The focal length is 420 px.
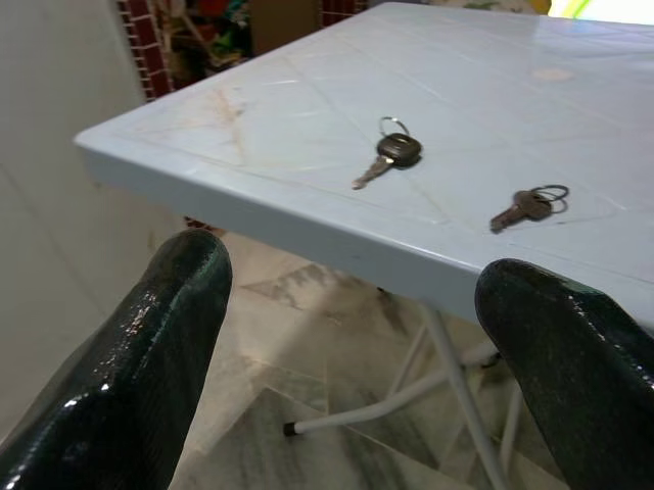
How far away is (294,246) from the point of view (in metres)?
0.31

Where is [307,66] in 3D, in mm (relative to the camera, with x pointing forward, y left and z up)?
(569, 31, 245)

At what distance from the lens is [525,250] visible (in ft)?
0.82

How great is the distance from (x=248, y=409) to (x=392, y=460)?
0.33 m

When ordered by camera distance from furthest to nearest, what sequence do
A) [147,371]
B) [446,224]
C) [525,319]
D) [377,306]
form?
[377,306], [446,224], [525,319], [147,371]

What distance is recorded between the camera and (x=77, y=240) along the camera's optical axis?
2.771 ft

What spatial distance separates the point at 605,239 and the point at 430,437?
748 millimetres

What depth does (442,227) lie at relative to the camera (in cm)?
27.2

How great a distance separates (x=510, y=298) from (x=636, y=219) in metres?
0.24

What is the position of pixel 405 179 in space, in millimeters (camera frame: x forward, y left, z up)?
(321, -59, 51)

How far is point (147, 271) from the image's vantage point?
79 millimetres

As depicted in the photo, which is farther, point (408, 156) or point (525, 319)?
point (408, 156)

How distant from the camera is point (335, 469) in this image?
84.3 cm

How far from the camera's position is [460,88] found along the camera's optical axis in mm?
477

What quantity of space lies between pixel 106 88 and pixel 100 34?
99mm

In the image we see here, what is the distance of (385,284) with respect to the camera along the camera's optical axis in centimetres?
28.1

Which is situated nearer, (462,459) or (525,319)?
(525,319)

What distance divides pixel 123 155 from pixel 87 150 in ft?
0.17

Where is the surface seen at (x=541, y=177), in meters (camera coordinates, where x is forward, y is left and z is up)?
(0.315, -0.161, 0.052)

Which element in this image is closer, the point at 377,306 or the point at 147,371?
the point at 147,371

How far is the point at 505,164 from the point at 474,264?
0.13 metres

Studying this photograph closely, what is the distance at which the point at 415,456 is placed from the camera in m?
0.85

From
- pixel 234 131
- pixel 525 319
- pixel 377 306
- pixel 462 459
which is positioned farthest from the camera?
pixel 377 306
